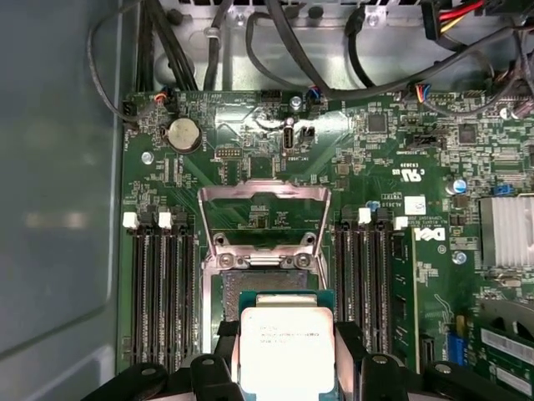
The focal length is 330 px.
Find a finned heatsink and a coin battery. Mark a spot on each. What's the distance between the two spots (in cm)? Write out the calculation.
Finned heatsink: at (508, 235), depth ≈ 19.4 cm
Coin battery: at (184, 133), depth ≈ 20.4 cm
Gap across the image ≈ 20.4 cm
Depth gap = 20.4 − 19.4 = 1.0 cm
Total distance = √(gap across the image² + depth gap²) = √(20.4² + 1.0²) = 20.4 cm
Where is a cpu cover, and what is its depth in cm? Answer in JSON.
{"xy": [242, 192], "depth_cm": 20.6}
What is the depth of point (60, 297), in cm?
15.0
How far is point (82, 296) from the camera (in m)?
0.168
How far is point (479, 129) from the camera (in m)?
0.210
